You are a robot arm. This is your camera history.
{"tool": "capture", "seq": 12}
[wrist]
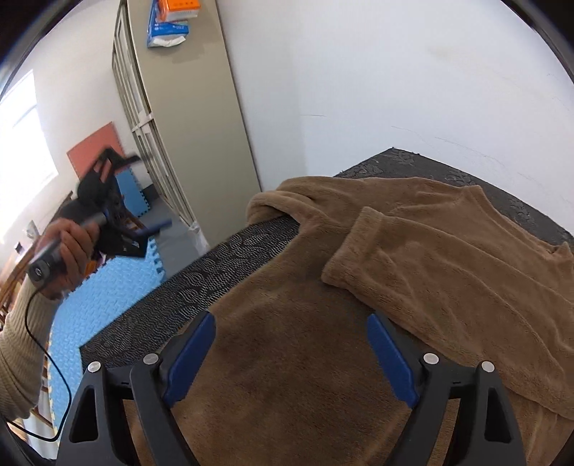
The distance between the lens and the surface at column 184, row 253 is 1338 mm.
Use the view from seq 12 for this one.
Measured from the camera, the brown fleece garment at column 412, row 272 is 182 mm away.
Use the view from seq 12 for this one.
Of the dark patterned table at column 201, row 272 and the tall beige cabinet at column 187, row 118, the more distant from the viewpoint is the tall beige cabinet.
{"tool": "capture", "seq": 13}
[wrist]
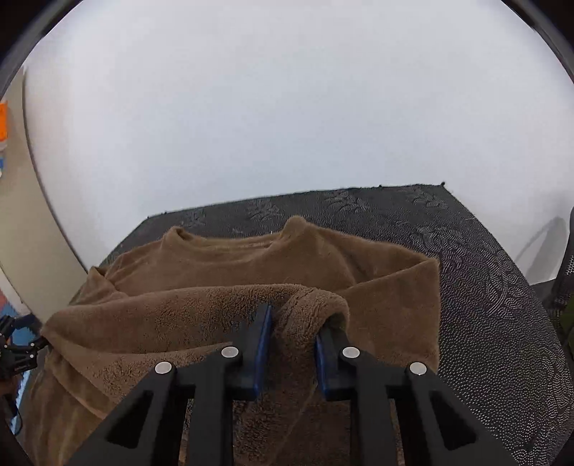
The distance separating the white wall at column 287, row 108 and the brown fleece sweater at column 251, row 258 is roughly 268 mm.
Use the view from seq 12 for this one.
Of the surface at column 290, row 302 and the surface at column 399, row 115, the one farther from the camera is the surface at column 399, row 115.
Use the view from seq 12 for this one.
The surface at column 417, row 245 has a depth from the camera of 201 mm.
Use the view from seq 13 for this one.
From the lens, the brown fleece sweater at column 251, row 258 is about 263 mm away.
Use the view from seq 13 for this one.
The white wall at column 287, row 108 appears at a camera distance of 328 mm.
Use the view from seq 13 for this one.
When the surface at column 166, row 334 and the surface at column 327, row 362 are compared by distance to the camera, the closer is the surface at column 327, row 362.
